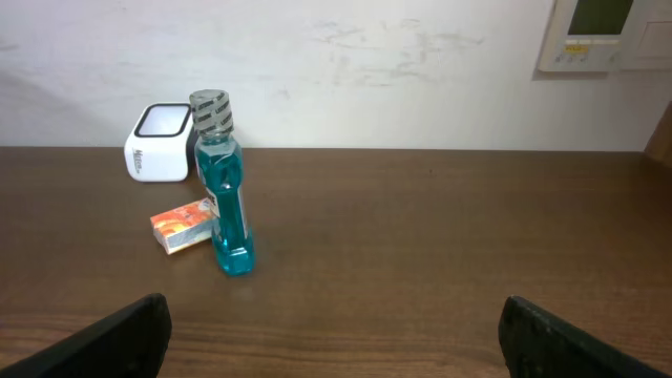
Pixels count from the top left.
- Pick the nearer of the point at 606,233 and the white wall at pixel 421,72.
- the point at 606,233
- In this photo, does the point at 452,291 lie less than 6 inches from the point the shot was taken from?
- Nope.
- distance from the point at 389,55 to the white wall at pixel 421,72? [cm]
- I get 6.2 centimeters.
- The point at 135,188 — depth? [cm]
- I'd say 49.7 centimeters.
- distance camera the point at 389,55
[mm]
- I'd estimate 549 millimeters.
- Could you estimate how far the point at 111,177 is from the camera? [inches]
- The point at 111,177 sits about 20.7 inches away.
